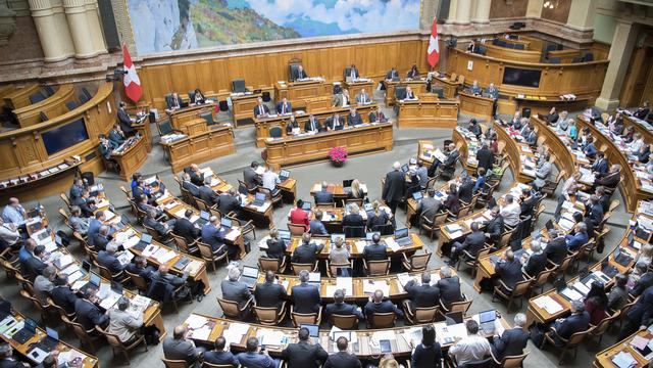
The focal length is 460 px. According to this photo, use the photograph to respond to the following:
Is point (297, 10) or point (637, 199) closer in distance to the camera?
point (637, 199)

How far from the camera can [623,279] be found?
7965mm

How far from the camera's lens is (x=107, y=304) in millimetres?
8375

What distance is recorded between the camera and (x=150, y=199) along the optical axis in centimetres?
1181

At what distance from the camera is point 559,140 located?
577 inches

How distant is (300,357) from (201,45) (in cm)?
1516

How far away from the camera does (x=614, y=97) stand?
18344mm

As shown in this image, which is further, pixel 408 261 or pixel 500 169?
pixel 500 169

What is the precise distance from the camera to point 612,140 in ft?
45.9

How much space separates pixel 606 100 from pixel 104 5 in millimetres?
19315

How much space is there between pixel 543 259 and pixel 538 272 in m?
0.30

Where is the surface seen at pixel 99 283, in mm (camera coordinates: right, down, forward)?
(-4277, 1874, 8727)

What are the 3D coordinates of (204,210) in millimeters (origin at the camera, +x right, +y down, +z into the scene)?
(-3150, 672, 11969)

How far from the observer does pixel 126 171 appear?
47.1ft

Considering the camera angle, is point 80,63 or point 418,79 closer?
point 80,63

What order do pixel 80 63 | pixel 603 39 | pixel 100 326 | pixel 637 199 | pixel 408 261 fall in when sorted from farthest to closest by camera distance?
pixel 603 39, pixel 80 63, pixel 637 199, pixel 408 261, pixel 100 326

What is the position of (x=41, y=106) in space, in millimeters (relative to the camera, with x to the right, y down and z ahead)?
(-8725, -2357, 14172)

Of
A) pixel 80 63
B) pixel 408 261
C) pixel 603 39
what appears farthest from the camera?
pixel 603 39

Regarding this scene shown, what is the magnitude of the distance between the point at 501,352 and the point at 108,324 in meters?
6.52

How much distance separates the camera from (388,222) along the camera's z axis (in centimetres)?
1073

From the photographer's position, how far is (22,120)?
1377 centimetres

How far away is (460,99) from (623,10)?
21.4 feet

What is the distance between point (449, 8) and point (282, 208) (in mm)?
13823
